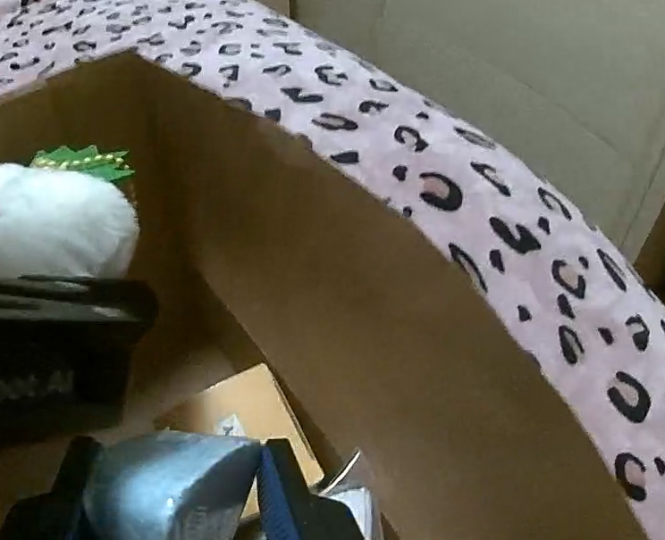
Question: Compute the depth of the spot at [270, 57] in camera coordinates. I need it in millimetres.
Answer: That's 539 mm.

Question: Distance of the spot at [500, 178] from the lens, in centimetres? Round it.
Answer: Close to 41 cm.

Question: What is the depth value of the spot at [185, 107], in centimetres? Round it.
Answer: The camera is 18 cm from the spot at [185, 107].

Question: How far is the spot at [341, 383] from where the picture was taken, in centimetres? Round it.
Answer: Somewhere near 17 cm.

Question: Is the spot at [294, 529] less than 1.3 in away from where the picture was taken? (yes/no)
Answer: No.

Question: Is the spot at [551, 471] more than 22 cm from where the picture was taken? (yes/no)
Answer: No.

